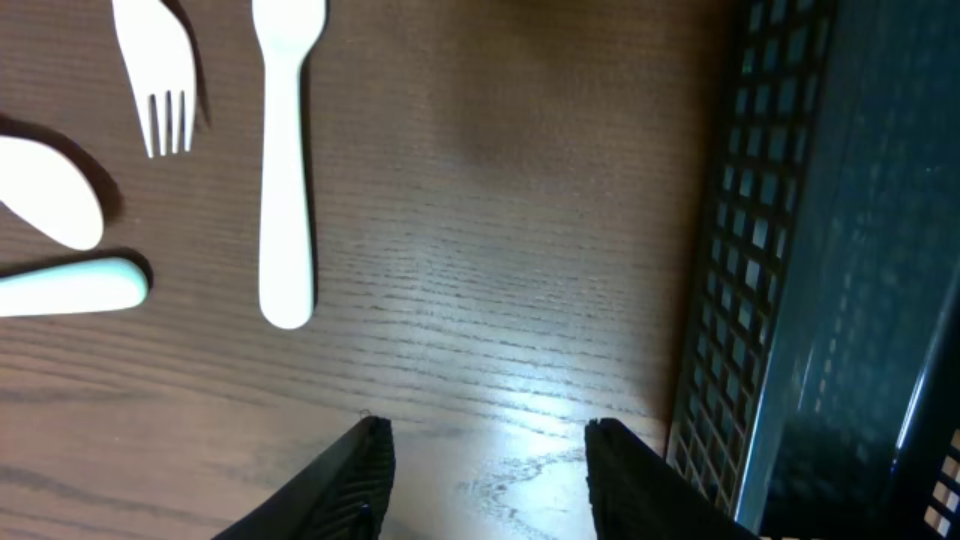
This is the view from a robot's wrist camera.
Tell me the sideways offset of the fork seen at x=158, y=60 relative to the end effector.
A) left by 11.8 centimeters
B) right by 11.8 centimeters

A

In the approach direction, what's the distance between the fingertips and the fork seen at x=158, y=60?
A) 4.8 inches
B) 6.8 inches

A

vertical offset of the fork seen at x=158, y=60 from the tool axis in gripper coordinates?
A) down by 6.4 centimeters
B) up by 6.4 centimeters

B

